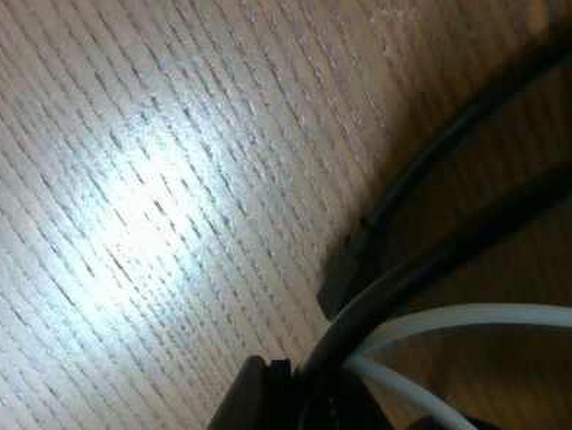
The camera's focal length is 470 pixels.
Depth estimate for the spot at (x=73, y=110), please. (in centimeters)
about 10.9 cm
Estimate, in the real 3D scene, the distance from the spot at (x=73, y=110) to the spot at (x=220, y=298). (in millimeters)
about 57 mm
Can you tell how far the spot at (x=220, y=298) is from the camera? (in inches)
about 4.8 in
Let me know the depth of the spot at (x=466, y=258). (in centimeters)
about 10.6 cm
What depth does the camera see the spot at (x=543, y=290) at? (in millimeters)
about 108 mm
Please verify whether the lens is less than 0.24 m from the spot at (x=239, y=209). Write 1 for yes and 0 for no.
1
